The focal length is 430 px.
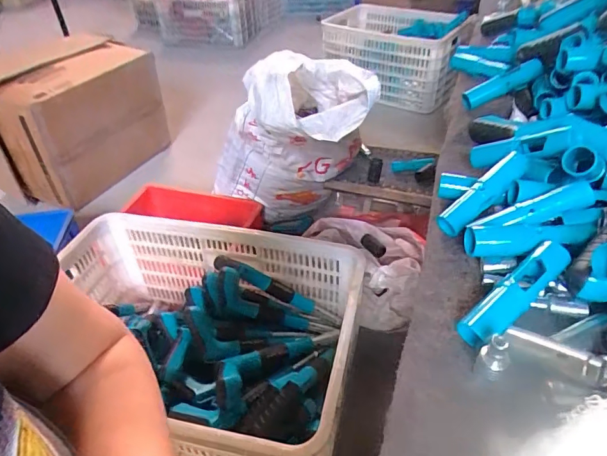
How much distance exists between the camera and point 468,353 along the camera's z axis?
0.365 meters

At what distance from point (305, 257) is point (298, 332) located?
0.168 m

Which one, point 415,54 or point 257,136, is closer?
point 257,136

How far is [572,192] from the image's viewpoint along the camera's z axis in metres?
0.434

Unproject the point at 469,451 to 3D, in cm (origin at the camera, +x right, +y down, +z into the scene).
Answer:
(11.6, 15.6, 29.8)

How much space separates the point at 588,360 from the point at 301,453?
377 mm

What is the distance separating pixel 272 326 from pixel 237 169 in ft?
1.818

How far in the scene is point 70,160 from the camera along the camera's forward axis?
1542 millimetres

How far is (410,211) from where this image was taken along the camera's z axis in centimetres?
123.7

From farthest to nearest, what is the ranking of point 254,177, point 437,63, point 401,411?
1. point 437,63
2. point 254,177
3. point 401,411

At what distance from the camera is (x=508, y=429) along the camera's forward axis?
0.991 ft

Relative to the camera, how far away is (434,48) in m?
1.883

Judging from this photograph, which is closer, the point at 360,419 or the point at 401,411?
the point at 401,411

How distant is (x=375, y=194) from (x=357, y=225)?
0.392 feet

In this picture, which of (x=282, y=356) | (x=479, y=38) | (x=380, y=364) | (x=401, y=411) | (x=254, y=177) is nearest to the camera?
(x=401, y=411)

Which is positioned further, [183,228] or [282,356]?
[183,228]

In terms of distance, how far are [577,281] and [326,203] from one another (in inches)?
40.10

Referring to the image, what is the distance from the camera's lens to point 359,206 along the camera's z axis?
4.882 feet

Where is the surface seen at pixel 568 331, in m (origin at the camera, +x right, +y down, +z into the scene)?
(0.229, 0.089, 0.368)

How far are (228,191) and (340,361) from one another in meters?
0.865

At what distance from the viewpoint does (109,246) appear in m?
1.035

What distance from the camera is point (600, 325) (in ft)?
1.185

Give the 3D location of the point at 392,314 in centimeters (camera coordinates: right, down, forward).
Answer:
(18.9, 18.4, 90.2)
